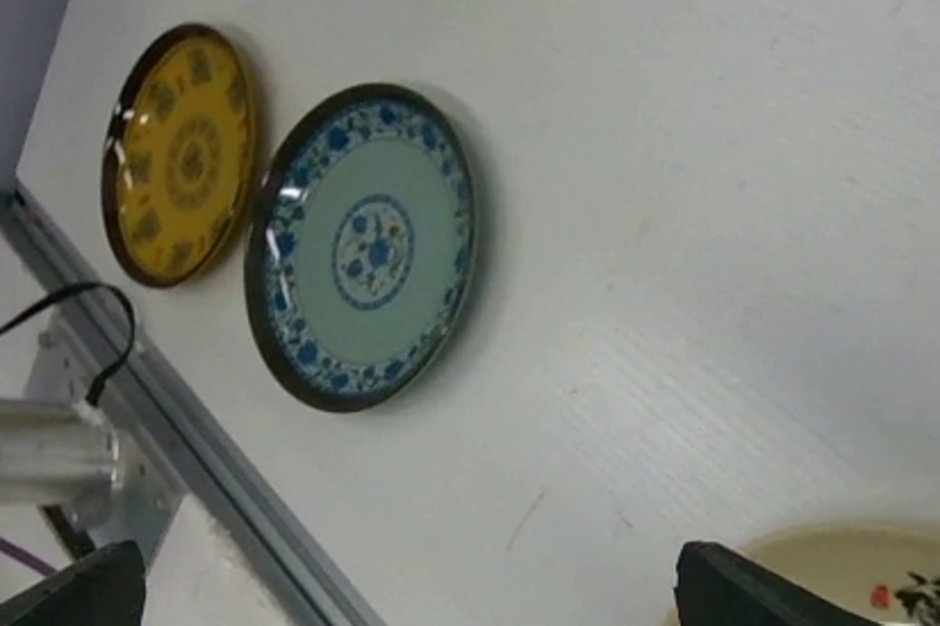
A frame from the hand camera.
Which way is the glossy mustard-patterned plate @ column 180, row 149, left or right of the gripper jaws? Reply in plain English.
Easy: left.
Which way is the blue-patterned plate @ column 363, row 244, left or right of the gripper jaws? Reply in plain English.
Easy: left.
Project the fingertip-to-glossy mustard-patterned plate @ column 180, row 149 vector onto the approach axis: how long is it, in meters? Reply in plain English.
Around 0.388 m to go.
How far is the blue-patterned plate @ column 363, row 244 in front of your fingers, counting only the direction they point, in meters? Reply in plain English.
0.262 m forward.
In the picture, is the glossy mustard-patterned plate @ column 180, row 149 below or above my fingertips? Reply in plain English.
In the picture, the glossy mustard-patterned plate @ column 180, row 149 is above the fingertips.
